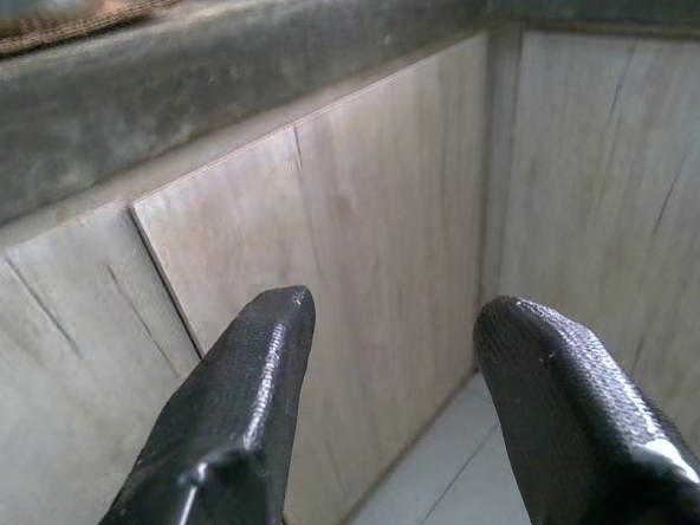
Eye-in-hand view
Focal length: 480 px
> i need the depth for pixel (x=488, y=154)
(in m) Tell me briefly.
Looking through the camera, pixel (x=488, y=154) is about 0.697 m away.
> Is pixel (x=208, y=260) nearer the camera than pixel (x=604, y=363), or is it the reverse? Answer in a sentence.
When pixel (x=208, y=260) and pixel (x=604, y=363) are compared by distance to the camera, the closer is pixel (x=604, y=363).
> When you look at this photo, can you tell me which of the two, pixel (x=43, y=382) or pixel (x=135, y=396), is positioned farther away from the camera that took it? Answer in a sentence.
Of pixel (x=43, y=382) and pixel (x=135, y=396), the one farther from the camera is pixel (x=135, y=396).
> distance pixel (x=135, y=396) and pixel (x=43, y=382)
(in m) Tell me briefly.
Going straight from pixel (x=135, y=396) to pixel (x=43, y=382) covers 0.077 m.
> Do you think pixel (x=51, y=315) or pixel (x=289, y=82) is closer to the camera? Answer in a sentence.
Of pixel (x=51, y=315) and pixel (x=289, y=82), the shallower in depth is pixel (x=51, y=315).
